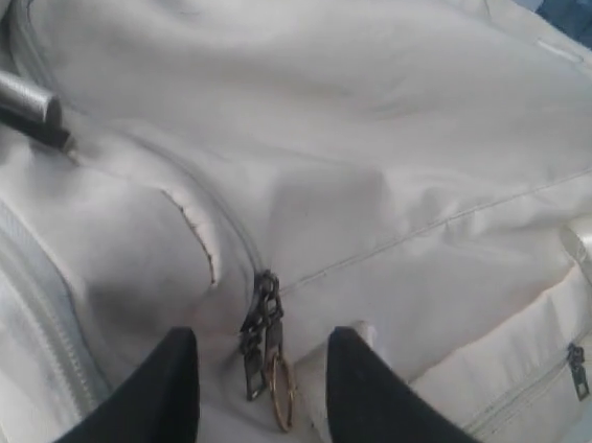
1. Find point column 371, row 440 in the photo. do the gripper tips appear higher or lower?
higher
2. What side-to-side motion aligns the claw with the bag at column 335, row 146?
4.5 centimeters to the right
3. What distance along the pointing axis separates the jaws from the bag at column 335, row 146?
19.7 centimeters
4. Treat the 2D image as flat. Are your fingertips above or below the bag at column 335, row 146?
below
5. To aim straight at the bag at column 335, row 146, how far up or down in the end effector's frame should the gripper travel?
1.1 centimeters up
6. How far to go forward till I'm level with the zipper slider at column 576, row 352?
16.8 centimeters
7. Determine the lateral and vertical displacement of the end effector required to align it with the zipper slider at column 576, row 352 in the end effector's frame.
19.3 centimeters to the right and 11.0 centimeters down
